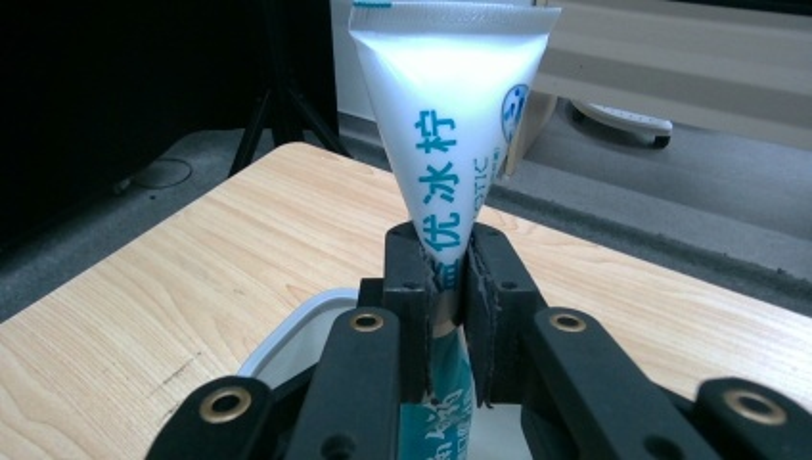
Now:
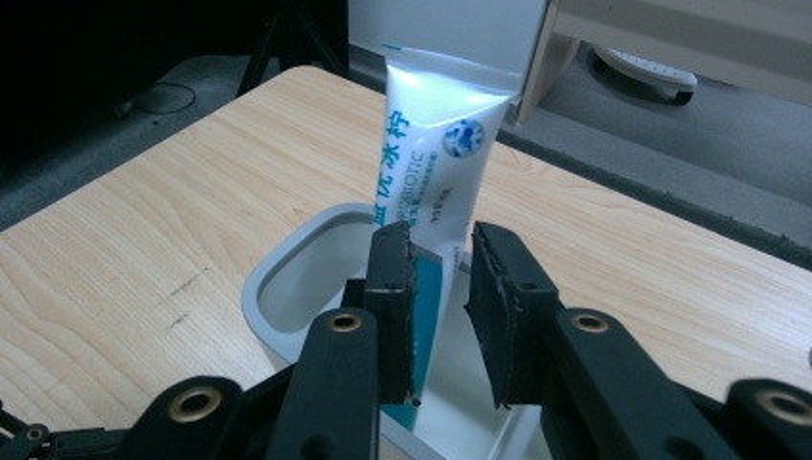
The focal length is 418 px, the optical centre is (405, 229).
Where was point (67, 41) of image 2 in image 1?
[70, 127]
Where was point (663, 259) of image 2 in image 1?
[656, 312]
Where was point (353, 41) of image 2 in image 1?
[341, 108]
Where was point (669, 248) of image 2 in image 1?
[660, 300]
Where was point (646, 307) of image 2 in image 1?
[644, 364]
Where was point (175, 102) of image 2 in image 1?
[172, 176]
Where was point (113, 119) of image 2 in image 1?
[111, 197]
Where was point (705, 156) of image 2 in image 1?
[691, 195]
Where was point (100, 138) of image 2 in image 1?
[98, 216]
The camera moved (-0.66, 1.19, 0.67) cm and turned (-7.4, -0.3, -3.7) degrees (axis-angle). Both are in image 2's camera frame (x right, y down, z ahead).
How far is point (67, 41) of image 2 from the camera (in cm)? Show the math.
Match in image 1: (70, 127)
Lens distortion: small
Corrected for the turn = (70, 127) rotated by (7.4, 0.3, 3.7) degrees = (68, 46)
Disparity in y = 46 − 41 = 5 px, too small to triangulate
Depth ≈ 115.6 cm
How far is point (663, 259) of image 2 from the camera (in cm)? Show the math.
Match in image 1: (656, 312)
Lens distortion: small
Corrected for the turn = (656, 312) rotated by (7.4, 0.3, 3.7) degrees = (650, 273)
Disparity in y = 273 − 259 = 14 px
Pixels from centre = 273 − 229 = 44 px
Depth = (focal length × move down − pixels from centre × move ahead) ÷ disparity = (418 × 1.19 − 44 × 0.67) ÷ 14 = (497.42 − 29.48) ÷ 14 = 467.94 ÷ 14 = 33.4 cm
